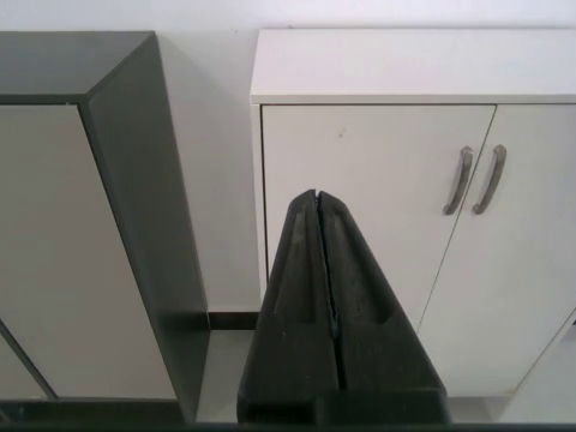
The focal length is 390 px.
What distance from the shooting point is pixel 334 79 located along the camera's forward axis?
414 millimetres

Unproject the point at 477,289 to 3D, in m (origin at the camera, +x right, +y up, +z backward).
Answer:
(0.278, -0.109, -0.575)

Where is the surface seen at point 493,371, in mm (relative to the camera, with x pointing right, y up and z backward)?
(387, -292, -733)

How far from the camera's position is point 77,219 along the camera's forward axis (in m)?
0.469

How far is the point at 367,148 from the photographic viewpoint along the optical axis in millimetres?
422

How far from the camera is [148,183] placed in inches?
22.01

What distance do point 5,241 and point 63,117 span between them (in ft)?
0.690

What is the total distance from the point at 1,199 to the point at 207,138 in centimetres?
33.4

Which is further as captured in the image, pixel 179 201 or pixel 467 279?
pixel 179 201

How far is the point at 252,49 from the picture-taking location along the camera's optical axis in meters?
0.607

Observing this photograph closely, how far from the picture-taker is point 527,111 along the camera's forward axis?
1.320 feet

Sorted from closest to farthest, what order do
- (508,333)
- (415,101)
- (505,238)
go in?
(415,101), (505,238), (508,333)

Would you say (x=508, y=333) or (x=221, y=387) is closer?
(x=508, y=333)

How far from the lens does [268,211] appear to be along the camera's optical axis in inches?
18.45

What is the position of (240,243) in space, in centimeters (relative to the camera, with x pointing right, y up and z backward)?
(-10.1, -5.8, -84.3)

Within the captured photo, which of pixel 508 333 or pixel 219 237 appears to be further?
pixel 219 237

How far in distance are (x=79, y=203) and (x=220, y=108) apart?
0.978 ft

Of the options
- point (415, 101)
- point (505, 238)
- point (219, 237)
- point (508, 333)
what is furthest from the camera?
point (219, 237)

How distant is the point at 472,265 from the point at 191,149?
1.634 ft

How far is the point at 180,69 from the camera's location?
0.625 metres

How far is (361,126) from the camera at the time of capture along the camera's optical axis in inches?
15.99

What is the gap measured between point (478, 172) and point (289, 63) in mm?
250

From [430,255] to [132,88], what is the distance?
443 mm
